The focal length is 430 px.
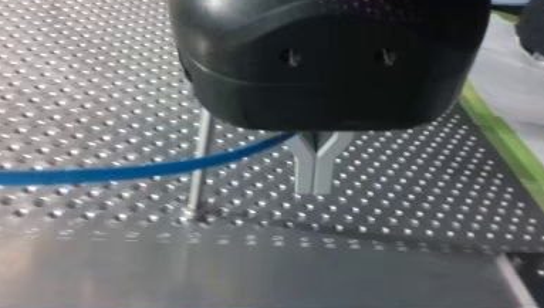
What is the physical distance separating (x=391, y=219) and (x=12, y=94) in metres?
0.330

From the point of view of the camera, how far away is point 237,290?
0.272 metres

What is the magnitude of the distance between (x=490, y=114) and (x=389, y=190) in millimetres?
249

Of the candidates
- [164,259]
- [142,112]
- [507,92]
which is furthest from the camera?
[507,92]

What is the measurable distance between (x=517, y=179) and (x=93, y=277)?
16.07 inches

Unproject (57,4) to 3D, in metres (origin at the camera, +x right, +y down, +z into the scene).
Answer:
(-0.239, -0.166, 0.492)

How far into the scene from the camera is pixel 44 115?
0.353 meters

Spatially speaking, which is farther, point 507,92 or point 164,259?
point 507,92

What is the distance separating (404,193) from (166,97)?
0.776 feet

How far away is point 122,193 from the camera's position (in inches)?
12.22

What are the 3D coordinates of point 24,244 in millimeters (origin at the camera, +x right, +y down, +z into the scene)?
(-149, 55, 263)

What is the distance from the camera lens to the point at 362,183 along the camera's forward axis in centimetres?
38.0

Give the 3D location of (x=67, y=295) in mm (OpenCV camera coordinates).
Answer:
(-116, 81, 246)

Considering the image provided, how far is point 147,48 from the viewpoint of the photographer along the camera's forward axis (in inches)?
18.34

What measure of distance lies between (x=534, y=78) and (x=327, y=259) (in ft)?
1.879

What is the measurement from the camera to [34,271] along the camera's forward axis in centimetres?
25.2

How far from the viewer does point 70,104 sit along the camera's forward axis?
37.0 cm

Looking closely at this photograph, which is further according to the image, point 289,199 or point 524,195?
point 524,195

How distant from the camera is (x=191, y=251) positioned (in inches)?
11.28

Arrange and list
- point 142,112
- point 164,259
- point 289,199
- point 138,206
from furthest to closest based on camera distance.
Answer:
1. point 142,112
2. point 289,199
3. point 138,206
4. point 164,259

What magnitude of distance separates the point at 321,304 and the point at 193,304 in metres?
0.082

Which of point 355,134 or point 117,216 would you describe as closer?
point 117,216

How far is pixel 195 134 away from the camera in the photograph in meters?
0.379
